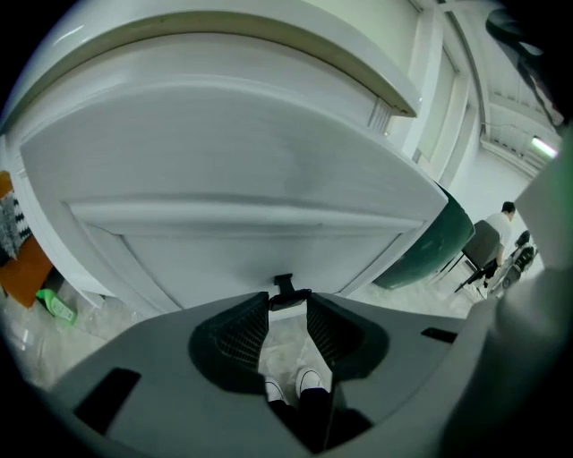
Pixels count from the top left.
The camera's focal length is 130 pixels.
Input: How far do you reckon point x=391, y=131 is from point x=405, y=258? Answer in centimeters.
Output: 100.1
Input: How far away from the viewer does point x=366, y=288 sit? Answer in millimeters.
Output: 750
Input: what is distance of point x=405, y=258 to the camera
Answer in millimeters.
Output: 544
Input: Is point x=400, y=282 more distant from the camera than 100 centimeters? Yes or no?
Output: no
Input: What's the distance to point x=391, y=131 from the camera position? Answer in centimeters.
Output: 79.2
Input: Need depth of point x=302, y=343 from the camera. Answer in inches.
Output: 17.0
